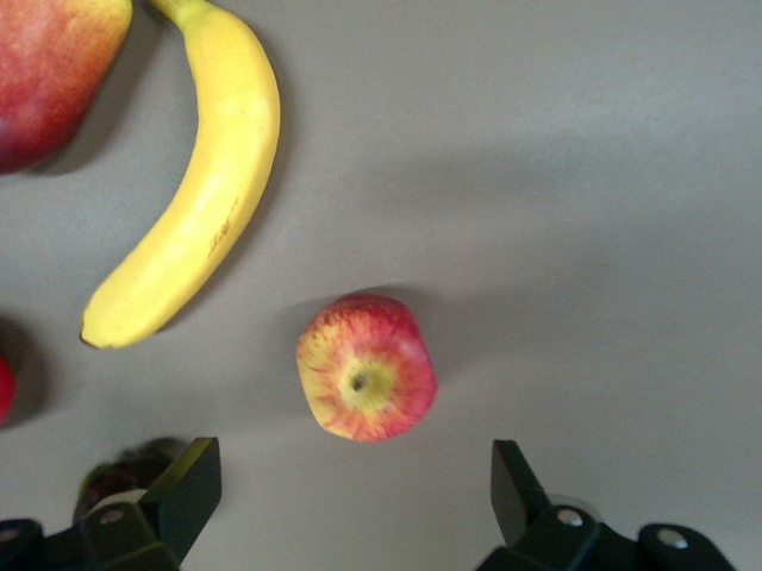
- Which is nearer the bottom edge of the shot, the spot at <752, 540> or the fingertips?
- The spot at <752, 540>.
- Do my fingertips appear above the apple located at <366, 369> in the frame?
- No.
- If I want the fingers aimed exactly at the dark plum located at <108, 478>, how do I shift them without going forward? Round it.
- 14 cm to the left, then 5 cm down.
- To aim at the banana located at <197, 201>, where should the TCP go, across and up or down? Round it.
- 8 cm to the left, then 10 cm up.
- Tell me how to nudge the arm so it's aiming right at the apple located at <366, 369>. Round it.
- 0 cm to the right, then 2 cm up.
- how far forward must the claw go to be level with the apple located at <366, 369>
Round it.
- 5 cm.
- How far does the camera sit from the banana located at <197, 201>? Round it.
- 22 cm.
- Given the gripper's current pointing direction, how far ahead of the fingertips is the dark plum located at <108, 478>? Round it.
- 8 cm.
